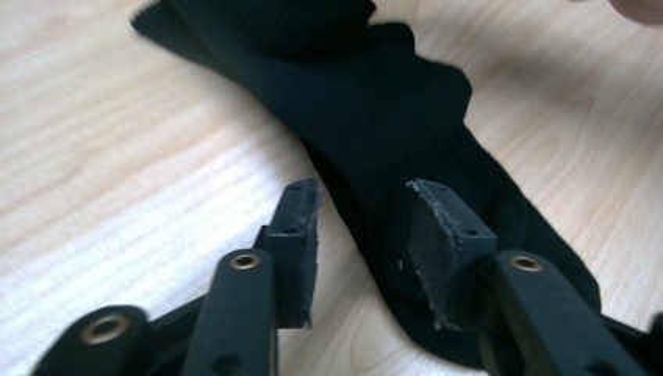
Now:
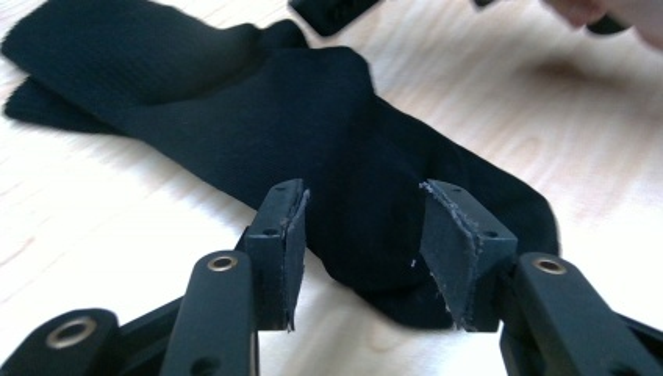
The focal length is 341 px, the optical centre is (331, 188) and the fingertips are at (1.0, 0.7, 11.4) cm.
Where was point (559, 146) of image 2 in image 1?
[575, 148]
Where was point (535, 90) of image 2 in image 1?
[560, 93]
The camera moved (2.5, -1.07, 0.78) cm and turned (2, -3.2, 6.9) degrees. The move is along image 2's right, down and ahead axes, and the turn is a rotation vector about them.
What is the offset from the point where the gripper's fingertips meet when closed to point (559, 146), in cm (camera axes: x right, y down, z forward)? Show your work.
In image 1: (575, 148)
Lens distortion: small
With the camera's turn undone = (575, 148) rotated by (-2, 3.2, -6.9) degrees = (597, 127)
Disparity in x = 597 − 559 = 38 px
Pixels from centre = 597 − 331 = 266 px
Depth = (focal length × move right − pixels from centre × move ahead) / disparity = (341 × 2.5 − 266 × 0.78) / 38 = (852.5 − 207.48) / 38 = 645.02 / 38 = 17.0 cm
Right of the camera = (x − centre x) × depth / focal length = (559 − 331) × 17.0 / 341 = 11.4 cm
Down from the camera = (y − centre y) × depth / focal length = (146 − 188) × 17.0 / 341 = -2.1 cm
From the fingertips = (right, down, depth) − fingertips = (11.4, -2.1, 17.0) − (1.0, 0.7, 11.4) = (10.4, -2.8, 5.6) cm
Between the fingers? no
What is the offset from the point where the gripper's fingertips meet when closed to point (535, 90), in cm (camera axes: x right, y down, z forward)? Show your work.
In image 1: (560, 93)
Lens distortion: small
With the camera's turn undone = (560, 93) rotated by (-2, 3.2, -6.9) degrees = (573, 74)
Disparity in x = 573 − 535 = 38 px
Pixels from centre = 573 − 331 = 242 px
Depth = (focal length × move right − pixels from centre × move ahead) / disparity = (341 × 2.5 − 242 × 0.78) / 38 = (852.5 − 188.76) / 38 = 663.74 / 38 = 17.5 cm
Right of the camera = (x − centre x) × depth / focal length = (535 − 331) × 17.5 / 341 = 10.5 cm
Down from the camera = (y − centre y) × depth / focal length = (90 − 188) × 17.5 / 341 = -5.0 cm
From the fingertips = (right, down, depth) − fingertips = (10.5, -5.0, 17.5) − (1.0, 0.7, 11.4) = (9.5, -5.7, 6.1) cm
Between the fingers? no
